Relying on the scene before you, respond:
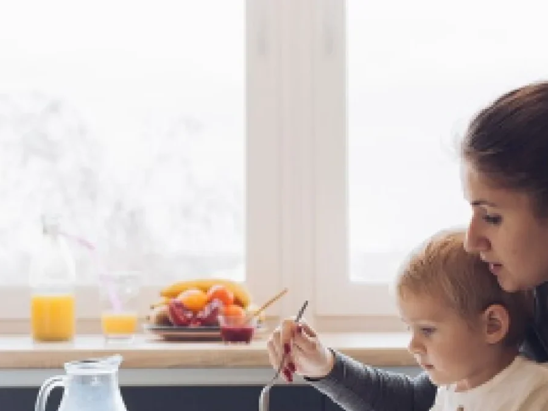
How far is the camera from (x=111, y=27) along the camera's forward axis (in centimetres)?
272

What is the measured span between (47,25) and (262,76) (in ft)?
1.79

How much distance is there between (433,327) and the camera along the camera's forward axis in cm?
161

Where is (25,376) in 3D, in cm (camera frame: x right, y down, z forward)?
(-50, 35, 225)

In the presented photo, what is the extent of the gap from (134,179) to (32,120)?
0.94ft

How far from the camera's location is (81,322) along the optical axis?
2.66 metres

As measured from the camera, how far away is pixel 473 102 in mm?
2681

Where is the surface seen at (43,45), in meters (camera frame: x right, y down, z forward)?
(-0.56, -0.39, 2.73)

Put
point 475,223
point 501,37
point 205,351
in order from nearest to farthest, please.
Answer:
point 475,223
point 205,351
point 501,37

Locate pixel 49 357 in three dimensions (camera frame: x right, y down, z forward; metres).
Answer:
(-0.45, 0.30, 2.24)

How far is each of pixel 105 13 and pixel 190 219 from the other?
54 centimetres

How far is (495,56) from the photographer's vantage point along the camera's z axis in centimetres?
267

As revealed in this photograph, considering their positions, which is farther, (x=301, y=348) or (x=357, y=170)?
(x=357, y=170)

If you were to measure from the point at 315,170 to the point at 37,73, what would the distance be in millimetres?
719

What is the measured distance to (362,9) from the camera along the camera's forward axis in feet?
8.76

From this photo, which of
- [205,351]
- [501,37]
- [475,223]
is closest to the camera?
[475,223]

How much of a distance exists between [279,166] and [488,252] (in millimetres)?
1184

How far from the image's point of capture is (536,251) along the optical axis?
1503 mm

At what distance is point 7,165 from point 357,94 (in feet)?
2.85

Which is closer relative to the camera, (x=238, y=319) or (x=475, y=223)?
(x=475, y=223)

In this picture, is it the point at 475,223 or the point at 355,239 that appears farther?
the point at 355,239

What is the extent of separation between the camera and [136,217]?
2708 millimetres

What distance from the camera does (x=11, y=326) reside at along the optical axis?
105 inches
